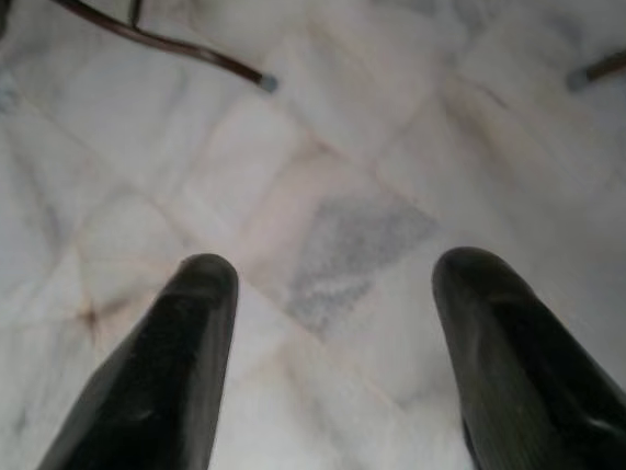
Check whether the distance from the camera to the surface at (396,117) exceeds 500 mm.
Yes.
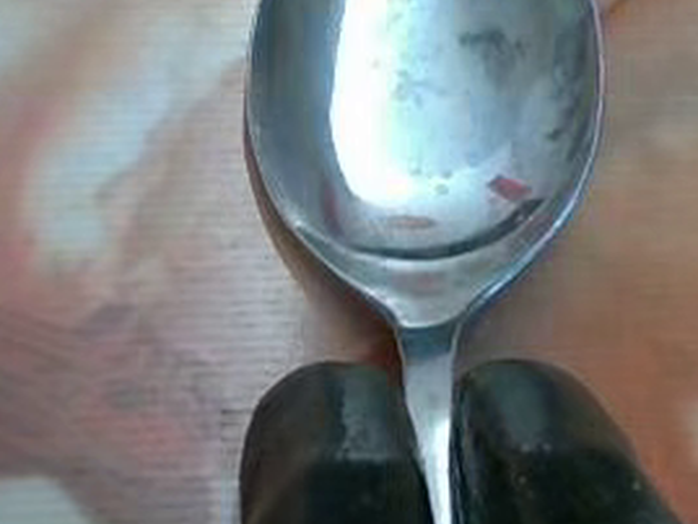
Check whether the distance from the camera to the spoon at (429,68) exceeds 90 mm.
Yes.
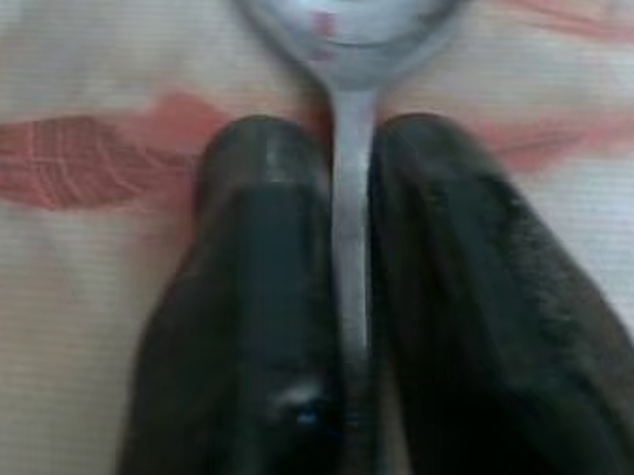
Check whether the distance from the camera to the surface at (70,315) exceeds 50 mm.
Yes.
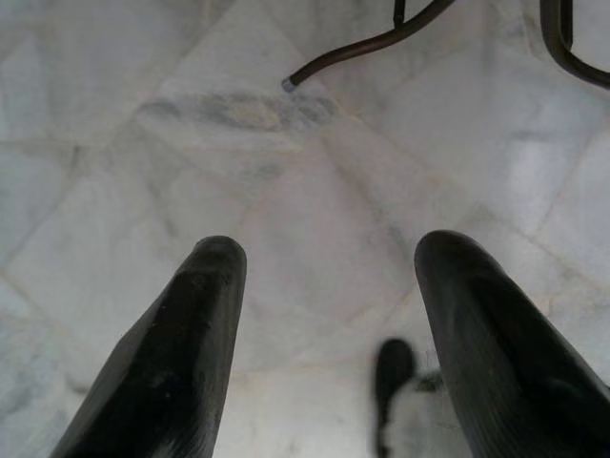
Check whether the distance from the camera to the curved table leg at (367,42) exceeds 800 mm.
No.
